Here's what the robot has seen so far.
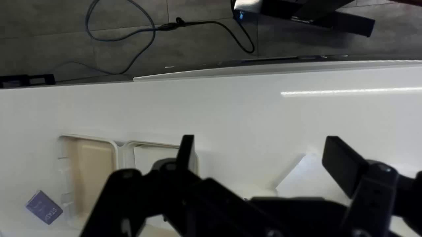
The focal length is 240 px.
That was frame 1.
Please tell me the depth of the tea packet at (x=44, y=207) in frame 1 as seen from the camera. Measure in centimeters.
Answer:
59.3 centimeters
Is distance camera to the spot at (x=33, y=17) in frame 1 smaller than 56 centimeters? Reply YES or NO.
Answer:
NO
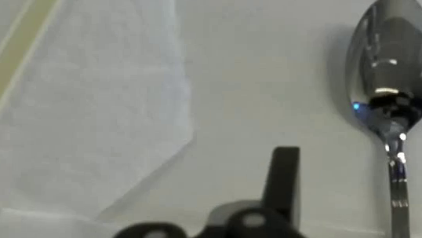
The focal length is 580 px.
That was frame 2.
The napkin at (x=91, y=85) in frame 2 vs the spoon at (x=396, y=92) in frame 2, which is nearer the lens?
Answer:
the spoon
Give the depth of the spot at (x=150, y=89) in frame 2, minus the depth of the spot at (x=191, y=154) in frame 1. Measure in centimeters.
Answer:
8.6 centimeters
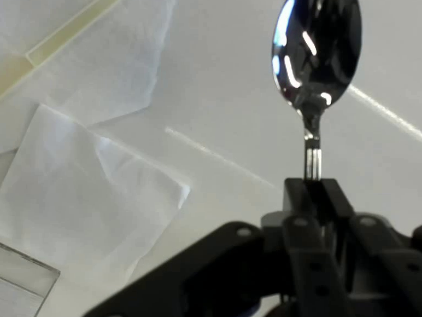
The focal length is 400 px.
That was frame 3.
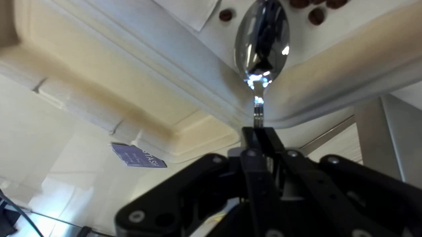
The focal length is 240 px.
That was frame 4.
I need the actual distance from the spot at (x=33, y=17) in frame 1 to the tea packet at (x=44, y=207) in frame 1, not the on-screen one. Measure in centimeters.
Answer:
117.2 centimeters
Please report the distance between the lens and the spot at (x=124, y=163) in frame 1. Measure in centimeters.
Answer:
51.6 centimeters
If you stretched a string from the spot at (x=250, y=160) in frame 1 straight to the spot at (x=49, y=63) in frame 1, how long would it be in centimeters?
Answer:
136.2 centimeters
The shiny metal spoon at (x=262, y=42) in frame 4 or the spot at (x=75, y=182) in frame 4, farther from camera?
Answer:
the spot at (x=75, y=182) in frame 4
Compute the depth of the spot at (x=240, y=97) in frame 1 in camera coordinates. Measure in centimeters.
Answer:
45.7 centimeters
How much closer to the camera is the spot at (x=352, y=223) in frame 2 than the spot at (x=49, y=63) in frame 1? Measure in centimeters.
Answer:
112.3 centimeters
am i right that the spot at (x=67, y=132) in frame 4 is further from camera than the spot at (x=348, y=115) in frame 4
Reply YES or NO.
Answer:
YES
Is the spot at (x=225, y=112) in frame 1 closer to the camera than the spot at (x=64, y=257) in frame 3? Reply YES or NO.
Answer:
NO
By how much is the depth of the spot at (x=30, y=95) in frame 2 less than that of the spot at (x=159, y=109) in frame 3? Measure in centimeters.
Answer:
6.2 centimeters
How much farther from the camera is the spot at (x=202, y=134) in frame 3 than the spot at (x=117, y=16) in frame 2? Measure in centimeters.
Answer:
7.7 centimeters
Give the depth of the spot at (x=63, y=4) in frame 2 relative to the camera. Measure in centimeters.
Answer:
22.0 centimeters
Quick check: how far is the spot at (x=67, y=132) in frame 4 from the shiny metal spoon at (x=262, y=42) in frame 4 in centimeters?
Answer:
35.2 centimeters
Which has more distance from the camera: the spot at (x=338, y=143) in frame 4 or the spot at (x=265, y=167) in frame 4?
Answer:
the spot at (x=338, y=143) in frame 4
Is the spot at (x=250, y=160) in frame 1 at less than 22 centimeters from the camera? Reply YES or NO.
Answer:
NO
